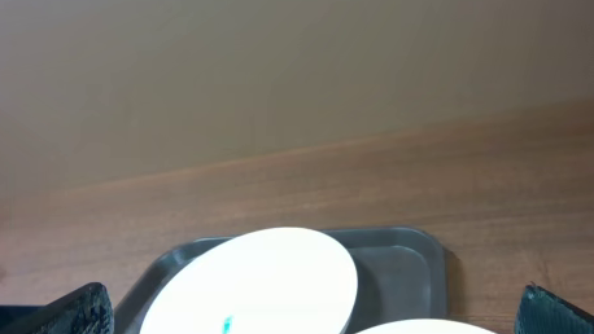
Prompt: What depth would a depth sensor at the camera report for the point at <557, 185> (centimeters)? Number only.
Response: 39.6

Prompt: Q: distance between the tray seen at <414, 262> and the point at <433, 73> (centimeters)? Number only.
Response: 29.8

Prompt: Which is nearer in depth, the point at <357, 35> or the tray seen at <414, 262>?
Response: tray seen at <414, 262>

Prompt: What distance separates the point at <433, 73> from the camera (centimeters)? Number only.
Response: 55.7

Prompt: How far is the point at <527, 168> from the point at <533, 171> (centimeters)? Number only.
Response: 0.8

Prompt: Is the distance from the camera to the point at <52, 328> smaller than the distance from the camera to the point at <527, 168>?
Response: Yep

